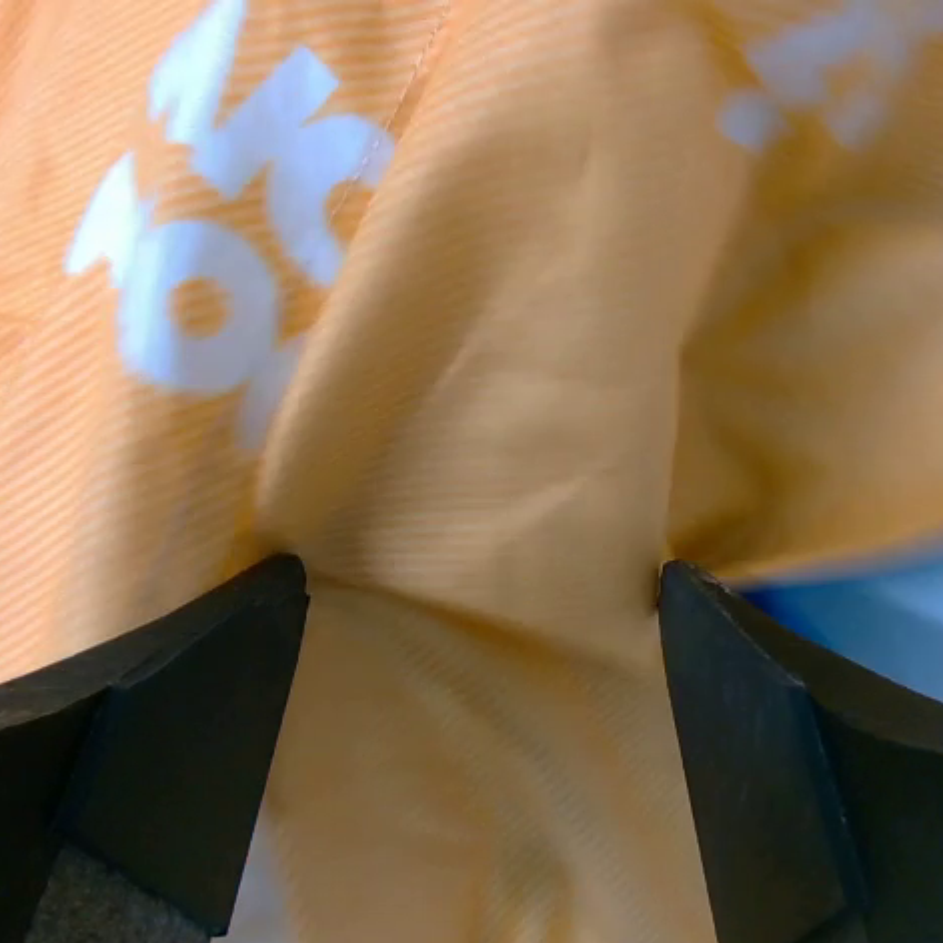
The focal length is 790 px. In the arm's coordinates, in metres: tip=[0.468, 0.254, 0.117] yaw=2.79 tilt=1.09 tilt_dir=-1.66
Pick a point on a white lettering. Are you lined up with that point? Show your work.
White lettering: pixel (221, 261)
Where the gripper would land, going straight down: (469, 580)
Gap right in the image: about -0.016 m
Gap up in the image: about 0.047 m
Image right, in the arm's axes = (cos(yaw), sin(yaw)) = (cos(2.79), sin(2.79)) = (-0.939, 0.344)
Image up, in the arm's axes = (-sin(yaw), cos(yaw)) = (-0.344, -0.939)
Move = gap right * image right + gap up * image up = -0.016 * (-0.939, 0.344) + 0.047 * (-0.344, -0.939) = (-0.001, -0.050) m
Target = tip + move = (0.468, 0.254) + (-0.001, -0.050) = (0.467, 0.204) m
Length of the move = sqrt((-0.001)^2 + (-0.050)^2) = 0.050 m
Lined up (within 0.02 m)? 0.050 >= 0.02, so no
